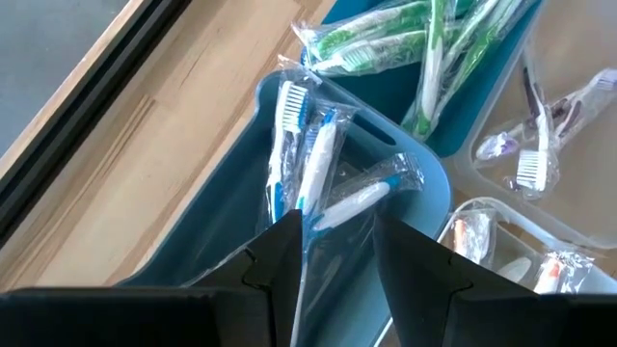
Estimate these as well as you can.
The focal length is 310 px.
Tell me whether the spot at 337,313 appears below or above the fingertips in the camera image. The spot at 337,313 appears below the fingertips in the camera image.
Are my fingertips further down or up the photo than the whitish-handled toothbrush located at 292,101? In the photo, the fingertips appear further down.
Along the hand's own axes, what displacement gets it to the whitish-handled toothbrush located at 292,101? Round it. You'd move 2cm left, 3cm up and 10cm forward.
